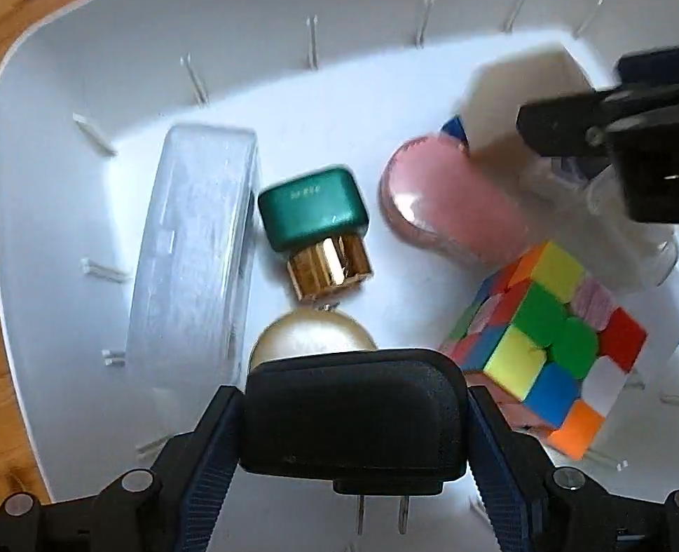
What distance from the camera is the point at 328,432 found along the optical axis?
0.093m

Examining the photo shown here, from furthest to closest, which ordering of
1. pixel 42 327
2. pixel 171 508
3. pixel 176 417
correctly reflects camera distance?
pixel 176 417
pixel 42 327
pixel 171 508

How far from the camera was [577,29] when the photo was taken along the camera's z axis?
0.661 feet

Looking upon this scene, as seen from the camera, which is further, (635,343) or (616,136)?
(635,343)

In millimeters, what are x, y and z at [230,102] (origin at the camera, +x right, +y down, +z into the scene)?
(-52, -83, 191)

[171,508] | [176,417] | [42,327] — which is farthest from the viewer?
[176,417]

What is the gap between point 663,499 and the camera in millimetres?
103

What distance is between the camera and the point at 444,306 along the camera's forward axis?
178mm

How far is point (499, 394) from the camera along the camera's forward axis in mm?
120

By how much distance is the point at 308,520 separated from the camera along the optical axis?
0.161m

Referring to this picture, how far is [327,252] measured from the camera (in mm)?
150

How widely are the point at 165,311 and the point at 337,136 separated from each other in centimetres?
11.3

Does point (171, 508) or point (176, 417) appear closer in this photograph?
point (171, 508)

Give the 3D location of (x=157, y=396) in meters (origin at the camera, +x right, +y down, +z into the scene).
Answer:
(-0.077, 0.051, 0.166)

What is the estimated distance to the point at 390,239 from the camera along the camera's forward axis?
0.599 feet

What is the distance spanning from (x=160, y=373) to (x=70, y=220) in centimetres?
7.7

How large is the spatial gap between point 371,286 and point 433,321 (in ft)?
0.099

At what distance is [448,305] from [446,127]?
3.26 inches

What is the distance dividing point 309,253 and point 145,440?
96mm

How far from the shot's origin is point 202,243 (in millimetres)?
126

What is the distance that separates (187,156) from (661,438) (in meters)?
0.226

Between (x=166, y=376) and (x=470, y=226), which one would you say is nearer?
(x=166, y=376)

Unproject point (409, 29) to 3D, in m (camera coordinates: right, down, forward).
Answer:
(0.034, -0.121, 0.185)
